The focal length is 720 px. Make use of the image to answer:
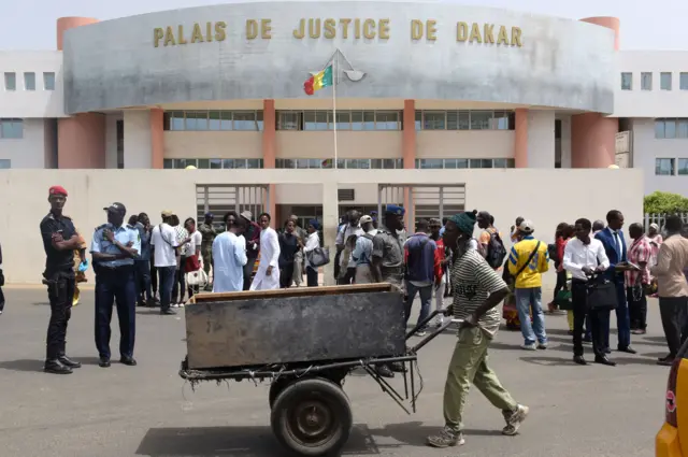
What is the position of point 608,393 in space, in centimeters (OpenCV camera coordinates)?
(266, 165, 726)

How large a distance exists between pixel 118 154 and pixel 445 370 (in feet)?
117

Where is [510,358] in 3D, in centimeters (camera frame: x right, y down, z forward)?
(208, 163, 904)

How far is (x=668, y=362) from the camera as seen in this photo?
8.73 m

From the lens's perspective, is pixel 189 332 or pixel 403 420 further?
pixel 403 420

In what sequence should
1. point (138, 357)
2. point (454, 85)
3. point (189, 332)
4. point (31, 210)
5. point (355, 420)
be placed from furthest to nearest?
point (454, 85), point (31, 210), point (138, 357), point (355, 420), point (189, 332)

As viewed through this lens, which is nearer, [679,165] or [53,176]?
[53,176]

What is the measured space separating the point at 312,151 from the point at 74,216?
18.2 meters

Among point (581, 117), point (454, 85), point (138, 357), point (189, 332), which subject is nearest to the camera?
point (189, 332)

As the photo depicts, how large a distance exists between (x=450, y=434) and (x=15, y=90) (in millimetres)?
42146

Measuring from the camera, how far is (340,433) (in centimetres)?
514

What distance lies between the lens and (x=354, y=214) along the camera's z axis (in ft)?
38.4

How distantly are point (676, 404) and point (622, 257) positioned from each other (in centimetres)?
679

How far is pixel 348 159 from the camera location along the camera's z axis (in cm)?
3556

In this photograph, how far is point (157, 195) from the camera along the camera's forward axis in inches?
723

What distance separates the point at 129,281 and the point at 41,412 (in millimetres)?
2193

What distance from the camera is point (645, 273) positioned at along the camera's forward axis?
36.2 feet

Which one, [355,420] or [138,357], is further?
[138,357]

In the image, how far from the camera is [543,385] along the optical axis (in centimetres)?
758

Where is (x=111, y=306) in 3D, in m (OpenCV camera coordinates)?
(-2.68, 0.90, 8.30)

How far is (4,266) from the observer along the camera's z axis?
18047mm

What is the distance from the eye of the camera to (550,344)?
33.1ft

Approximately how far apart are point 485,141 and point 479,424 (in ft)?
102
